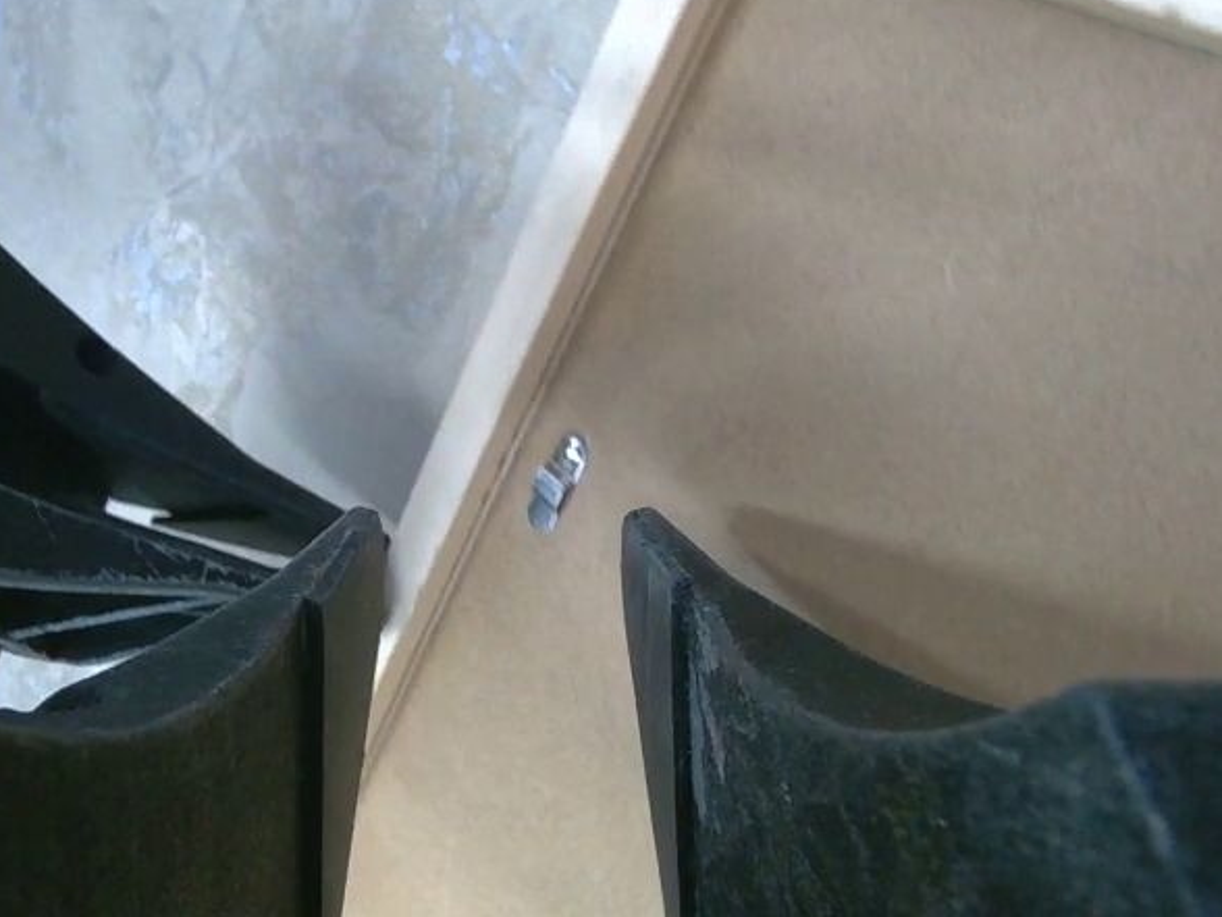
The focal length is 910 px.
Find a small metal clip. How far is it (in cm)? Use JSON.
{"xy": [564, 468], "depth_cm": 18.6}
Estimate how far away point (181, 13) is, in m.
0.311
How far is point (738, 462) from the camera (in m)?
0.157
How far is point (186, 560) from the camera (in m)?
0.181
